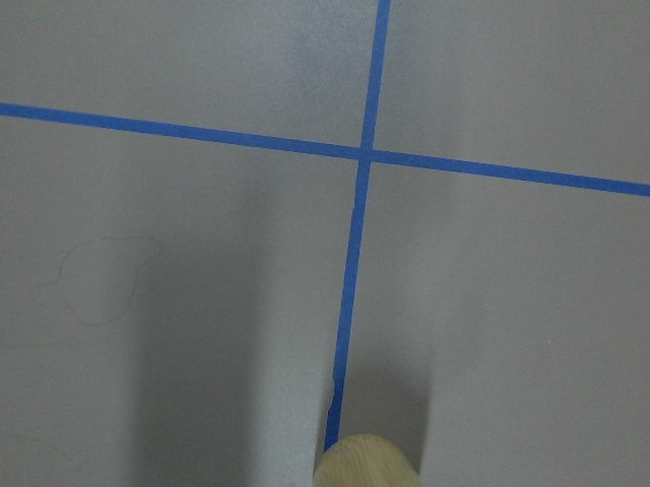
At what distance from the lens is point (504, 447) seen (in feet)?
1.222

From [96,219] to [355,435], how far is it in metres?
0.267

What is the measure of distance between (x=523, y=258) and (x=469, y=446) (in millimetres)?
157

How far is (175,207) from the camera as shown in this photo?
37.7 centimetres

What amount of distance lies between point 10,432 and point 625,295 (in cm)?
50.1

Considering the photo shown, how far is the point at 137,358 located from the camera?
1.211 feet

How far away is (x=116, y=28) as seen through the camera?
1.259 ft

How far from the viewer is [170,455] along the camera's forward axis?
1.198ft

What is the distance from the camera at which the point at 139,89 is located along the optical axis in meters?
0.381

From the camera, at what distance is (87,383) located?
0.367m

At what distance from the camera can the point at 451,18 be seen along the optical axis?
0.392 meters

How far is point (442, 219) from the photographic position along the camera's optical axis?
382 mm

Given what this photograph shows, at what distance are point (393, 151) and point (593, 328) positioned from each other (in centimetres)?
21.7

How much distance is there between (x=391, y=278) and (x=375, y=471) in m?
0.141

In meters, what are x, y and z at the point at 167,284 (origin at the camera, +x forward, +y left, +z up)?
(0.373, 0.126, -0.034)

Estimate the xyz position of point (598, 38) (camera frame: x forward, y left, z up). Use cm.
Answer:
(39.5, -23.0, 17.3)

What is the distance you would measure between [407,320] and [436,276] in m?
0.042

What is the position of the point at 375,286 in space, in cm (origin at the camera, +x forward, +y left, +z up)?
(37.7, -3.9, -3.6)
